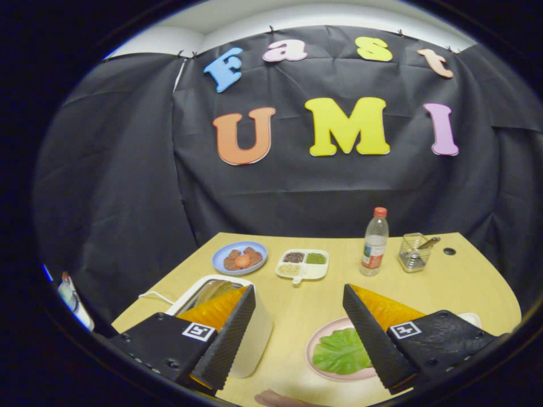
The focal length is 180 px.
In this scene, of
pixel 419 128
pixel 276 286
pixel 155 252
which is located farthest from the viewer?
pixel 155 252

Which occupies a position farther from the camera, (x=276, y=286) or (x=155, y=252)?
(x=155, y=252)

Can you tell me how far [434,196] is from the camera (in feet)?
2.047

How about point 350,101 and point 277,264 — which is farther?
point 350,101

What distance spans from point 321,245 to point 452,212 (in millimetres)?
759

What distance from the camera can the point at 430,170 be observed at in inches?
23.35

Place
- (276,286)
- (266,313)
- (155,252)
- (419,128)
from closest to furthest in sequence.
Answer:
(266,313)
(276,286)
(419,128)
(155,252)

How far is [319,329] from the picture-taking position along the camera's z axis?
26.6 cm

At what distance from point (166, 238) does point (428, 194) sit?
1371 mm

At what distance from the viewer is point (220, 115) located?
2.721 feet

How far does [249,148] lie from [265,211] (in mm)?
357

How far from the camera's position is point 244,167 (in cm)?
86.9

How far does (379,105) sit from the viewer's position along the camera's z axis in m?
0.600

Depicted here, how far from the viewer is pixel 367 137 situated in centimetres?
67.5

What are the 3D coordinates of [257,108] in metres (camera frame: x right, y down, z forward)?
(-0.093, -0.530, 0.781)

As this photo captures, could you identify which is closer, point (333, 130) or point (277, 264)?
point (277, 264)

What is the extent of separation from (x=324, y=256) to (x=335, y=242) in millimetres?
142

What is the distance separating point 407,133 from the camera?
594mm

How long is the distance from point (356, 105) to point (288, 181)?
0.528 m

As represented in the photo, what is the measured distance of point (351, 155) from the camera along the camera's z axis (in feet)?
2.384

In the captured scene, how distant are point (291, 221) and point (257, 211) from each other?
180 millimetres

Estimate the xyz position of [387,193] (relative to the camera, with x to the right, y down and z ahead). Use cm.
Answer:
(52.4, -5.9, 70.9)

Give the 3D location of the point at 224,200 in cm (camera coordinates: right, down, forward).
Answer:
(-24.7, -1.6, 92.8)
